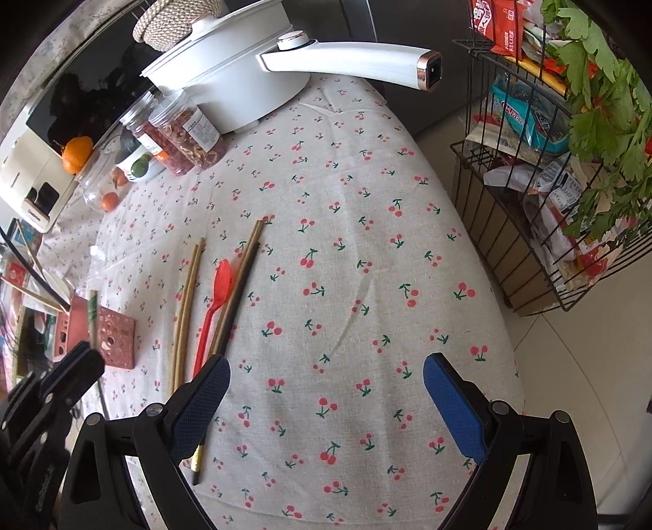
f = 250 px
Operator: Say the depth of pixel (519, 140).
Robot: 7.3 inches.
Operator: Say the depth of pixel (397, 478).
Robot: 5.1 inches.
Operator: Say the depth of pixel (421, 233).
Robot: 7.3 inches.
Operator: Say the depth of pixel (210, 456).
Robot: 6.7 inches.
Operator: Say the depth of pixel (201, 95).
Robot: 8.6 inches.
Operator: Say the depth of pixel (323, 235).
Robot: 8.3 inches.
